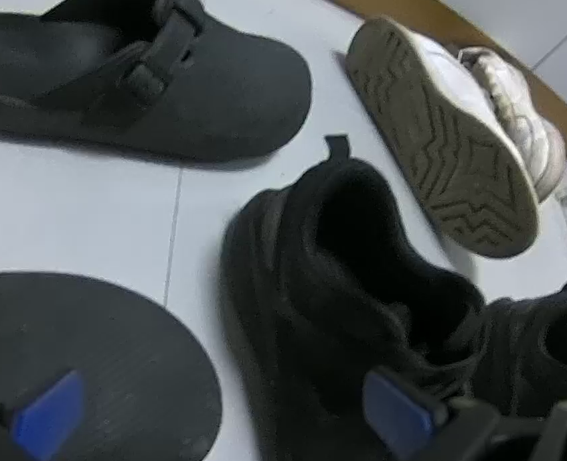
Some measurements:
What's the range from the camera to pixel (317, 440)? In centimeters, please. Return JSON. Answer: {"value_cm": 25.5}
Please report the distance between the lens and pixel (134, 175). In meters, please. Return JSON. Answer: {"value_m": 0.330}
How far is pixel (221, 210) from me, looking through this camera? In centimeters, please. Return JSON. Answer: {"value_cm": 35.5}
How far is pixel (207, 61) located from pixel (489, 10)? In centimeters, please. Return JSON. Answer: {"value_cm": 50.9}
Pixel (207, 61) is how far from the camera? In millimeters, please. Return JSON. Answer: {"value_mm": 318}
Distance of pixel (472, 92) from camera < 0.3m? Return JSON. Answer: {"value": false}
